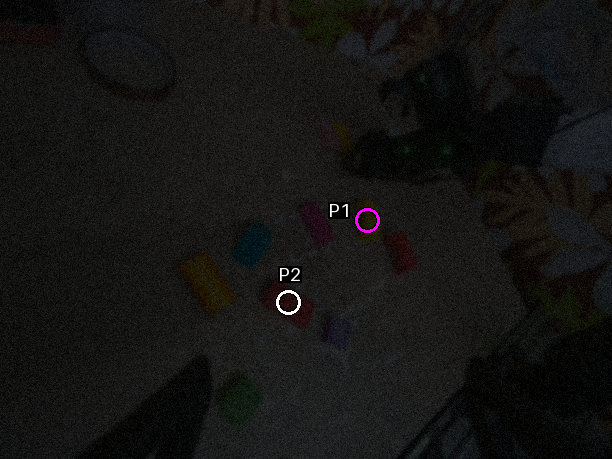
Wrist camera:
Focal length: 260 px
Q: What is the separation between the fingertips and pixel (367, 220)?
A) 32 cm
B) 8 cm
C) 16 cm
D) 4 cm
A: A
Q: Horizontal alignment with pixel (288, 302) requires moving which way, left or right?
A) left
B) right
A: A
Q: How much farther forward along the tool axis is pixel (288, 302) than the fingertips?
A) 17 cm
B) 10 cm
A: A
